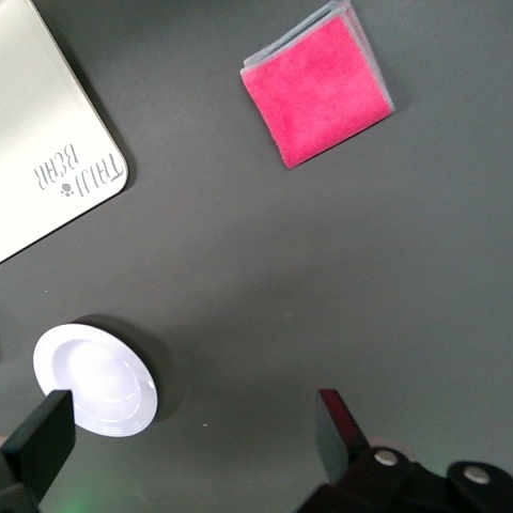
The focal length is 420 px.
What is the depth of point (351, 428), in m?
0.121
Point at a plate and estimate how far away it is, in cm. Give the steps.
Pixel: (79, 358)
Edge pixels: (47, 332), (145, 427)
Size in the image = sqrt((145 - 47)^2 + (427 - 332)^2) = 136 px
Real size: about 22.0 cm
Distance = focal length * real size / size in the image = 420 * 22.0 / 136 = 67.9 cm
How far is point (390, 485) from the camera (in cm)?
9.4
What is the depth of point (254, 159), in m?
0.477
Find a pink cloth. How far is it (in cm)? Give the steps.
Pixel: (314, 84)
Edge pixels: (261, 112), (371, 53)
Size in the image = sqrt((371 - 261)^2 + (112 - 53)^2) = 125 px
Real size: about 11.7 cm
Distance = focal length * real size / size in the image = 420 * 11.7 / 125 = 39.3 cm
